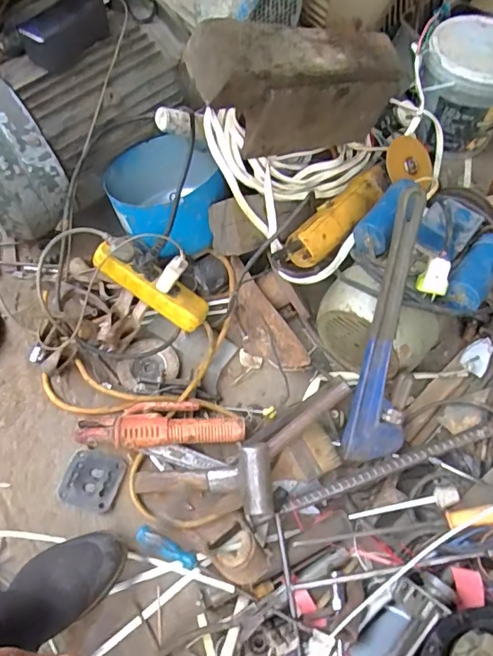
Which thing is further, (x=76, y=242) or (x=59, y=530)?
(x=76, y=242)

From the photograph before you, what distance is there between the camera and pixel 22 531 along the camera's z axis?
0.720m

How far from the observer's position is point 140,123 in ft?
2.848

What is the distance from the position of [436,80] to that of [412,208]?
0.534 m

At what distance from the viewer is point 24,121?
30.74 inches

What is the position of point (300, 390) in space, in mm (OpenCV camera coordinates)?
(89, 103, 813)

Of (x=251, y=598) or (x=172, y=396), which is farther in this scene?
(x=172, y=396)

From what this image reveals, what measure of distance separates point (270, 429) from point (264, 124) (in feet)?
1.404

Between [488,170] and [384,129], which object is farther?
[488,170]

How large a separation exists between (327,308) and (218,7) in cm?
46.9

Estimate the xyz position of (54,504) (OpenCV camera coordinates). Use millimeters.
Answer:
(-279, 258, 726)

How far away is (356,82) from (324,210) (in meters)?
0.184

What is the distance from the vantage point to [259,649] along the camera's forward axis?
0.629 meters

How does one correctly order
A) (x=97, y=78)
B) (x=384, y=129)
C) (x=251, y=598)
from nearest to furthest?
(x=251, y=598) → (x=97, y=78) → (x=384, y=129)

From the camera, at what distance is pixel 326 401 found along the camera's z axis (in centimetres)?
70.8

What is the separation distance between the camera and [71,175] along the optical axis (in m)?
0.816

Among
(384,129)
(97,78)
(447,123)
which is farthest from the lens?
(447,123)

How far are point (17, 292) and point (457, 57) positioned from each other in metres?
0.924

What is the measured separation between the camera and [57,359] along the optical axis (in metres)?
0.811

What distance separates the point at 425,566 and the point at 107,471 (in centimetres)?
45.8

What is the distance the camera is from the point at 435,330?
2.323 feet

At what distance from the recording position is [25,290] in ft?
2.956

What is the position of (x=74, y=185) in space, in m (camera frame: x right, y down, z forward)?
(-0.274, -0.226, 0.820)
